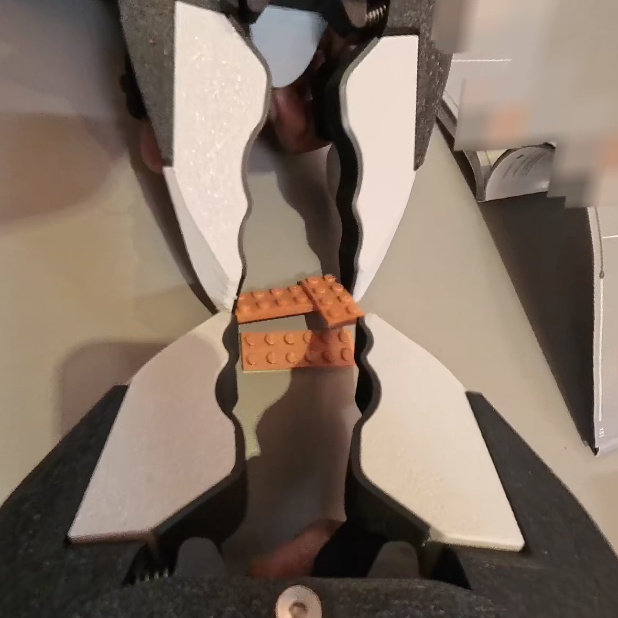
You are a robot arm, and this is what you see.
[request] Which is further into the scene, pixel (158, 526) or pixel (137, 331)? Reply in plain English.
[reply] Of the pair pixel (158, 526) and pixel (137, 331), the one farther out is pixel (137, 331).
[request] Estimate depth: pixel (422, 518). (Unit: cm) Reply in plain English.
[reply] From the look of it, pixel (422, 518) is 6.3 cm from the camera.
[request] Which of pixel (225, 276) and pixel (269, 239) is the camera farther from? Reply in plain English.
[reply] Seen from the camera, of pixel (225, 276) and pixel (269, 239) the further one is pixel (269, 239).
